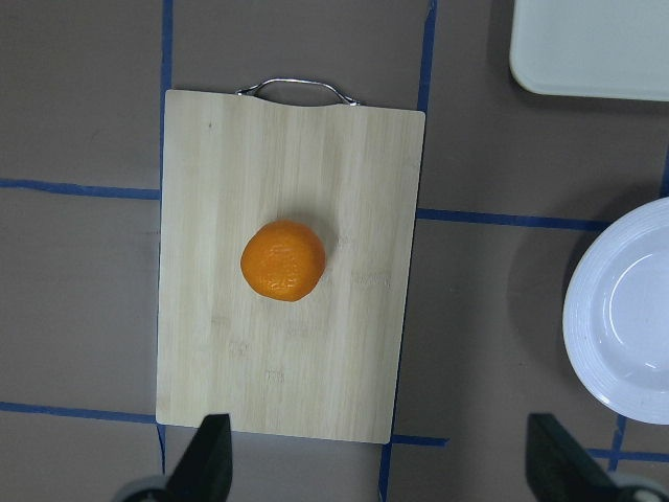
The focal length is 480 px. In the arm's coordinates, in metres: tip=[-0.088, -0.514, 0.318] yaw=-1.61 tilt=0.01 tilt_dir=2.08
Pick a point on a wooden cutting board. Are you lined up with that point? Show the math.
Wooden cutting board: at (305, 368)
Going straight down, the gripper lands at: (355, 273)
Gap right in the picture ~ -0.052 m
Gap up in the picture ~ -0.095 m
Picture right, in the arm's axes = (cos(yaw), sin(yaw)) = (cos(-1.61), sin(-1.61)) = (-0.039, -0.999)
Picture up, in the arm's axes = (-sin(yaw), cos(yaw)) = (0.999, -0.039)
Move = gap right * picture right + gap up * picture up = -0.052 * (-0.039, -0.999) + (-0.095) * (0.999, -0.039) = (-0.093, 0.056) m
Target = tip + move = (-0.088, -0.514) + (-0.093, 0.056) = (-0.181, -0.458) m
Length of the move = sqrt((-0.093)**2 + 0.056**2) = 0.109 m
Lined up (within 0.02 m)? 0.109 >= 0.02, so no
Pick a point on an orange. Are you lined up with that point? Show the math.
Orange: at (284, 255)
Going straight down, the gripper lands at: (355, 273)
Gap right in the picture ~ -0.059 m
Gap up in the picture ~ 0.028 m
Picture right, in the arm's axes = (cos(yaw), sin(yaw)) = (cos(-1.61), sin(-1.61)) = (-0.039, -0.999)
Picture up, in the arm's axes = (-sin(yaw), cos(yaw)) = (0.999, -0.039)
Move = gap right * picture right + gap up * picture up = -0.059 * (-0.039, -0.999) + 0.028 * (0.999, -0.039) = (0.030, 0.058) m
Target = tip + move = (-0.088, -0.514) + (0.030, 0.058) = (-0.058, -0.456) m
Length of the move = sqrt(0.030**2 + 0.058**2) = 0.065 m
Lined up (within 0.02 m)? 0.065 >= 0.02, so no
